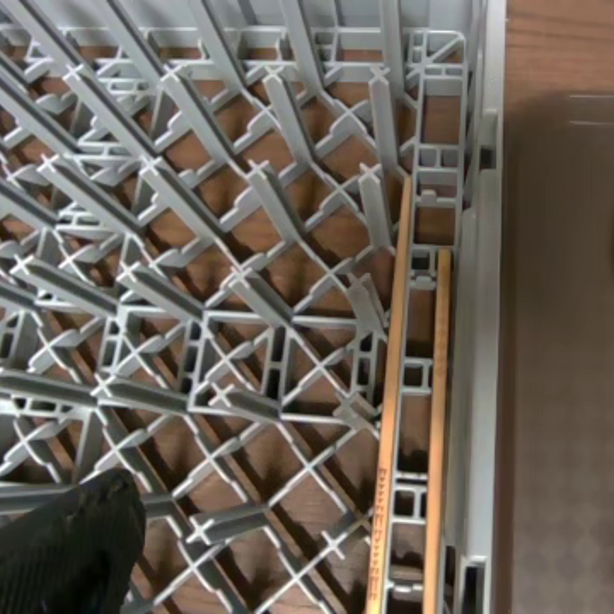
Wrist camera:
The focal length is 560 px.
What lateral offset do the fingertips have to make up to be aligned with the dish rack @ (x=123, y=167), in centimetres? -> 16.9 to the left
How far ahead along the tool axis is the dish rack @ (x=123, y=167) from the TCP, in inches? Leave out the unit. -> 11.5
